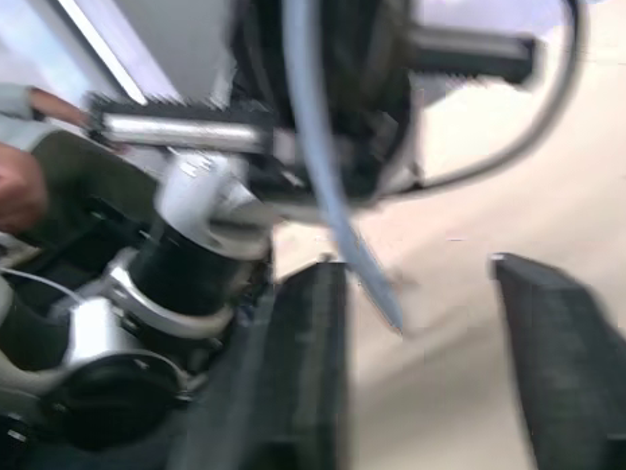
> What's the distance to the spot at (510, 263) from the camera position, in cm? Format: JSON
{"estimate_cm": 9.2}
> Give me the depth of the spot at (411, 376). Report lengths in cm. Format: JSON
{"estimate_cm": 29.6}
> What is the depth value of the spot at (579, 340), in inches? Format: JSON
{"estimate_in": 2.6}
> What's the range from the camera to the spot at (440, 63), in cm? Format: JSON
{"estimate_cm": 13.7}
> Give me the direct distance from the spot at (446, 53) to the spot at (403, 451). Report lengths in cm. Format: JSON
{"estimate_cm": 19.6}
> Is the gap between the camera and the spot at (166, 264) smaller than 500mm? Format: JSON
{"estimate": true}
